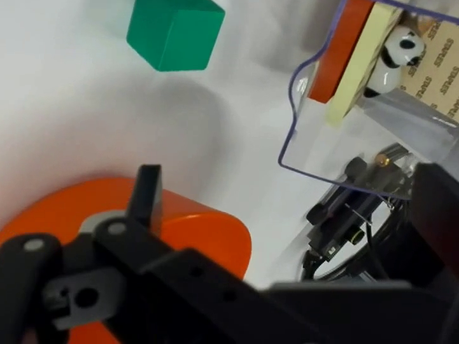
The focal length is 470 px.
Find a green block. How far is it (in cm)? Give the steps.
Position in the image: (179, 29)
Edges: (130, 17), (216, 38)
Size in the image = sqrt((216 - 130)^2 + (38 - 17)^2) = 89 px
Physical size: about 4.0 cm
Depth = focal length * physical size / size in the image = 470 * 4.0 / 89 = 21.1 cm
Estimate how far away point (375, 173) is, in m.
0.525
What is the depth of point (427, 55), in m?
0.304
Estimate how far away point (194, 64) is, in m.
0.213
